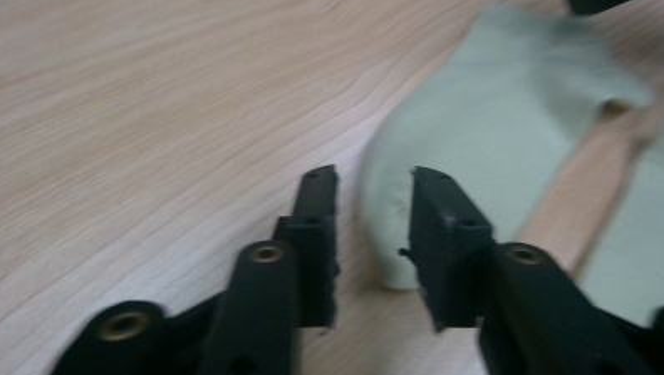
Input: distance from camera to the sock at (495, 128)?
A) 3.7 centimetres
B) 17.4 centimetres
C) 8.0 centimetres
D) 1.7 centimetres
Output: B
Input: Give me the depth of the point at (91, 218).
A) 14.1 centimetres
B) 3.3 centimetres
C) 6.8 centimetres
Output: A
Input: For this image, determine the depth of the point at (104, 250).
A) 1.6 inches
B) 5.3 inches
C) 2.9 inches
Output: B
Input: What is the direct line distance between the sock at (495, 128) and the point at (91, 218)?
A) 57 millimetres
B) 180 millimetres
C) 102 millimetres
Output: B
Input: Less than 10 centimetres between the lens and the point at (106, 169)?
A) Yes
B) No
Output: B
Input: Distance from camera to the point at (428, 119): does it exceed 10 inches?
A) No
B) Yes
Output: A
